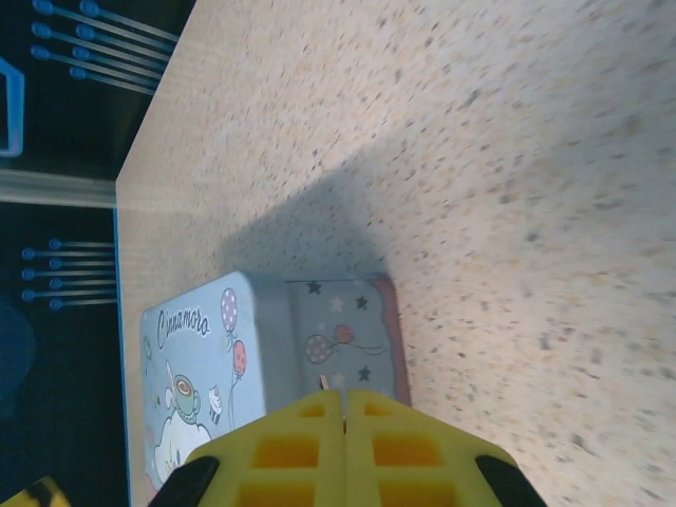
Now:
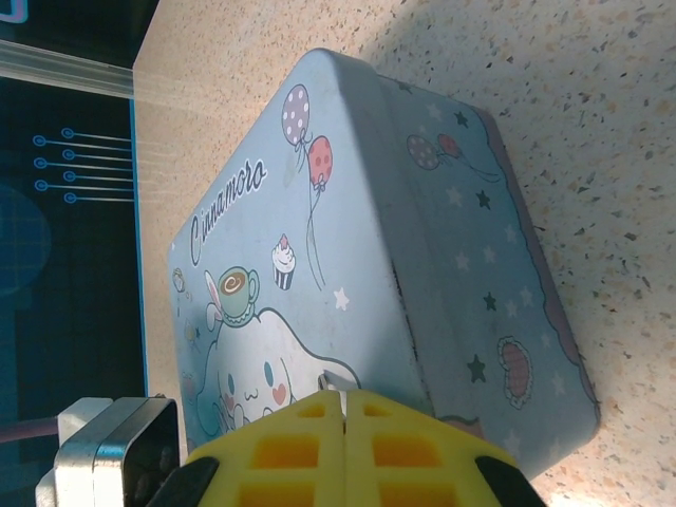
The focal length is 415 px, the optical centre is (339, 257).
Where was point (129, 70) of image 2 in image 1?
[112, 184]
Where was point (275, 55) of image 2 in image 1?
[228, 192]
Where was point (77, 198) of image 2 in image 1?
[62, 303]
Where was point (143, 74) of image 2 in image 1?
[124, 189]
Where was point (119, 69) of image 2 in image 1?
[104, 184]
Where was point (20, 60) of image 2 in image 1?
[14, 185]
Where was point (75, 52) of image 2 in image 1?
[64, 173]
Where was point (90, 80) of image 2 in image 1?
[76, 195]
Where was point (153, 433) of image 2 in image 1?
out of view
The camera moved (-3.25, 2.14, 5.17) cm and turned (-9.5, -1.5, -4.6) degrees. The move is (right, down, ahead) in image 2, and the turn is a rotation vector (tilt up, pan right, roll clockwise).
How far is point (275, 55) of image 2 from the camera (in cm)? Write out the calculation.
Match in image 1: (228, 192)
Lens distortion: small
Corrected for the turn = (228, 192) rotated by (9.5, 1.5, 4.6) degrees = (244, 111)
Shift in y = 111 - 55 = 56 px
Pixels from centre = 111 - 257 = -146 px
Depth = (focal length * move down - pixels from centre * move ahead) / shift = (415 * 2.14 - (-146) * 5.17) / 56 = (888.1 - (-754.82)) / 56 = 1642.92 / 56 = 29.3 cm
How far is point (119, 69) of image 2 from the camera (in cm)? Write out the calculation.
Match in image 1: (104, 184)
Lens distortion: small
Corrected for the turn = (104, 184) rotated by (9.5, 1.5, 4.6) degrees = (117, 93)
Shift in y = 93 - 69 = 24 px
Pixels from centre = 93 - 257 = -164 px
Depth = (focal length * move down - pixels from centre * move ahead) / shift = (415 * 2.14 - (-164) * 5.17) / 24 = (888.1 - (-847.88)) / 24 = 1735.98 / 24 = 72.3 cm
